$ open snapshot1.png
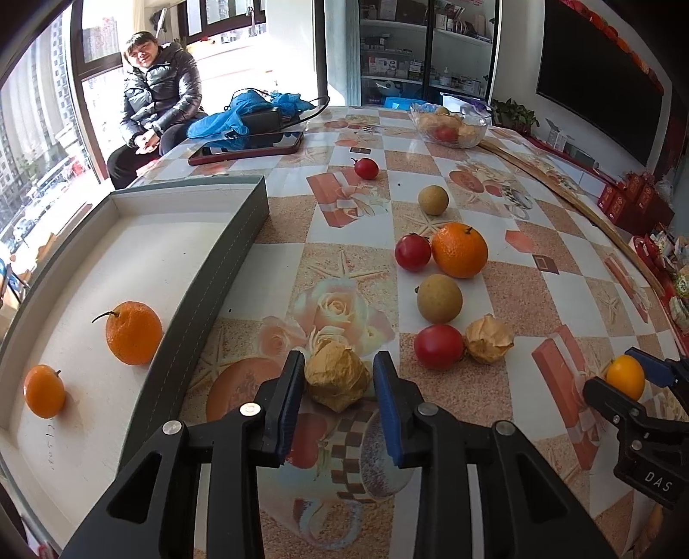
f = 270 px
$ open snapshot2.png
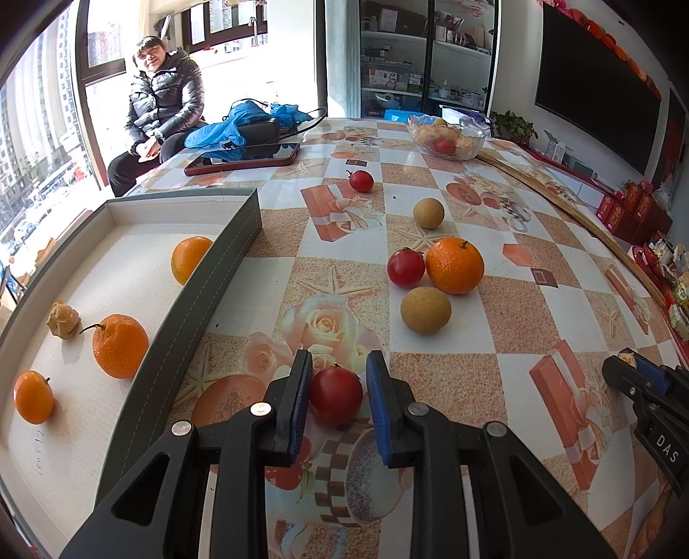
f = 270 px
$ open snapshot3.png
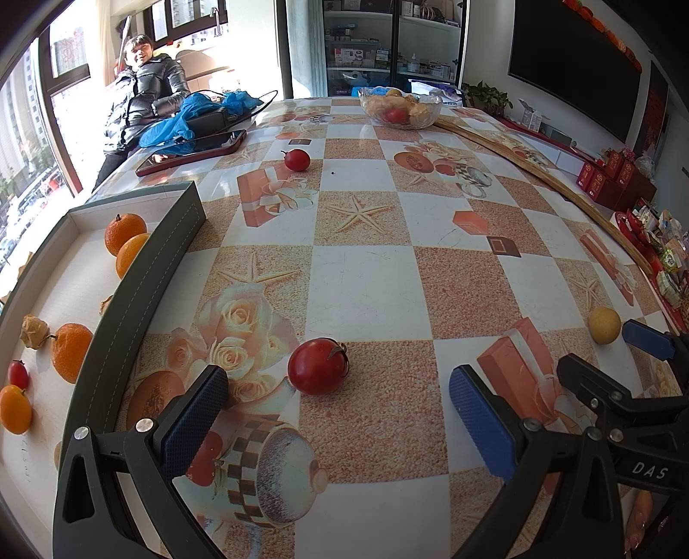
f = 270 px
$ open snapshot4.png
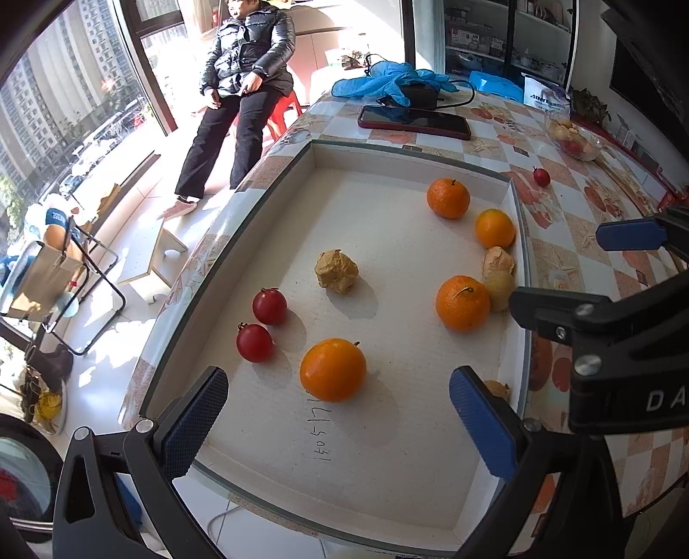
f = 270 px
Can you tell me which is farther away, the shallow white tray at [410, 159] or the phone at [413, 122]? phone
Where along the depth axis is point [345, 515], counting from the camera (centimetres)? 10.9
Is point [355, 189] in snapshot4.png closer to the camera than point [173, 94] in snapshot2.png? yes
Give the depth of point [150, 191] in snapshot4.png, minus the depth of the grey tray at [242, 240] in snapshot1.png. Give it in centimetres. 118.0
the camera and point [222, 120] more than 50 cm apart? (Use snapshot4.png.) yes
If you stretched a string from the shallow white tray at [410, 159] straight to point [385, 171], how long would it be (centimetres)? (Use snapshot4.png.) 3.0
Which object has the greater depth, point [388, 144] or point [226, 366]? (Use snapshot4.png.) point [388, 144]
